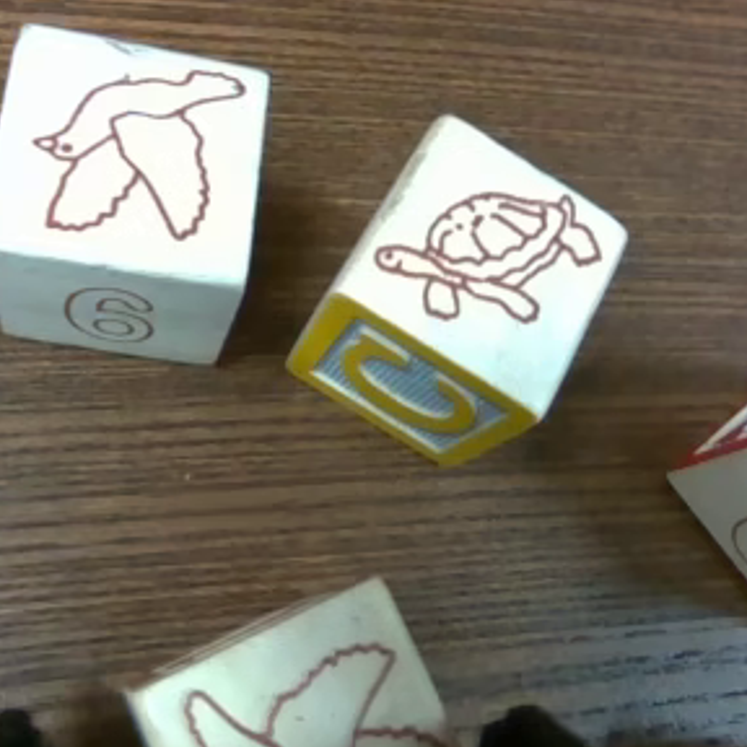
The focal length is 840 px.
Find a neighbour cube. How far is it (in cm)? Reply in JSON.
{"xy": [125, 159], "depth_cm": 9.7}
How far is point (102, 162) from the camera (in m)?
0.10
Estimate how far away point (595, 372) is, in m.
0.14
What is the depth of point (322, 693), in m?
0.09
